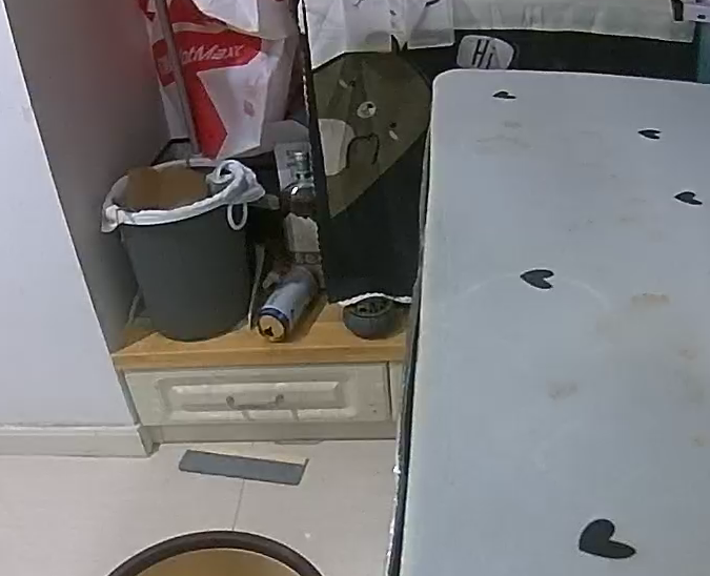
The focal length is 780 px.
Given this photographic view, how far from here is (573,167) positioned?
763 mm

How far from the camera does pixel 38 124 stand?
1149 mm

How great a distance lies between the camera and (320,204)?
4.324ft

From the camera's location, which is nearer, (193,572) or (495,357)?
(495,357)

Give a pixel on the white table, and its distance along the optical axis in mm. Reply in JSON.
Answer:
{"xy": [695, 413], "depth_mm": 462}

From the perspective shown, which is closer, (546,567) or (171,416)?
(546,567)

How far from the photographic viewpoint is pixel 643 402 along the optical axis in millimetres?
474

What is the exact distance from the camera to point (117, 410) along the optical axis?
4.821 feet

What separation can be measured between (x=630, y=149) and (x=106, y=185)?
3.081 feet

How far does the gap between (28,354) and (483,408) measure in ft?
3.841

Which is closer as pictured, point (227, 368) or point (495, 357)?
point (495, 357)

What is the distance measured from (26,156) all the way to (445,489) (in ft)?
3.291

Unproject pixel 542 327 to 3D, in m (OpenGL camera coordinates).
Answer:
(0.132, -0.025, -0.546)

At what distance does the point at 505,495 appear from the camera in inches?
16.45

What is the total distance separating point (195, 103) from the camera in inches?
54.95

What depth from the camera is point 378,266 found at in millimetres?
1364

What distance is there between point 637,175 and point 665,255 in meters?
0.158

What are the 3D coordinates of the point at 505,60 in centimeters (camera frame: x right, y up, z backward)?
(22.3, 35.2, -114.4)
